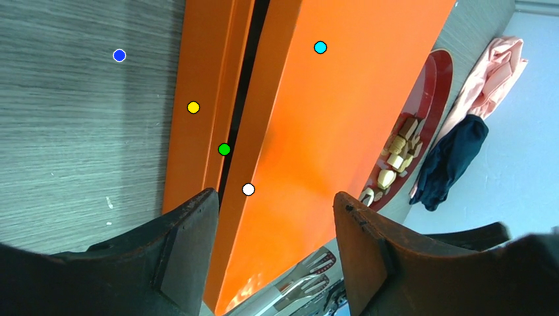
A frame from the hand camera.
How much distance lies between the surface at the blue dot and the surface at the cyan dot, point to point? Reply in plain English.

The surface at the blue dot and the surface at the cyan dot are 110 millimeters apart.

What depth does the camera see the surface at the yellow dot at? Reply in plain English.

The surface at the yellow dot is at a depth of 169 millimeters.

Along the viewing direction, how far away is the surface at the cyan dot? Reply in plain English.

By my estimate, the surface at the cyan dot is 144 millimeters from the camera.

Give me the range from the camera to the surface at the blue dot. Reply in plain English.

Relative to the camera, the surface at the blue dot sits at a depth of 156 millimeters.

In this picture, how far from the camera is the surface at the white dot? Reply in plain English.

The depth of the surface at the white dot is 159 millimeters.

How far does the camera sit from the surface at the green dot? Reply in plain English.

The range from the camera to the surface at the green dot is 159 millimeters.

